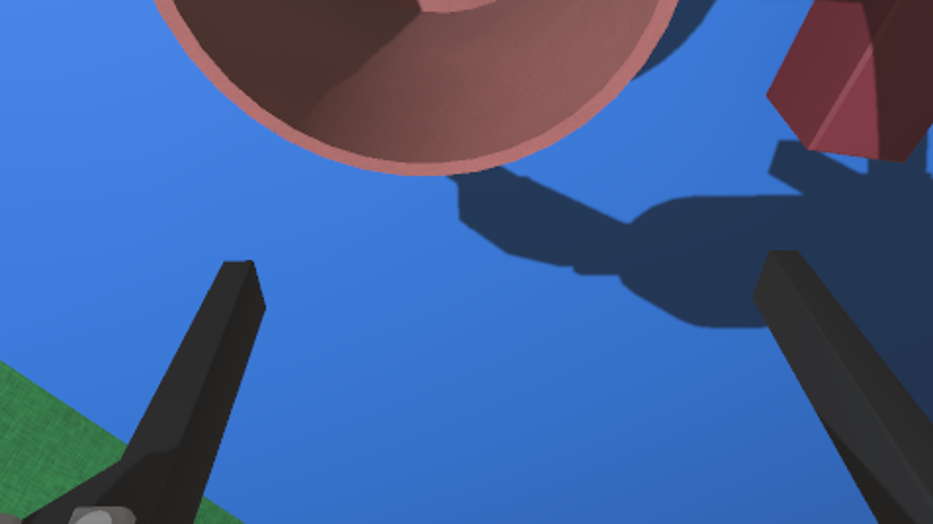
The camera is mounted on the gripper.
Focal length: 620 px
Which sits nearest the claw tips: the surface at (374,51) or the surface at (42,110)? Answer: surface at (374,51)
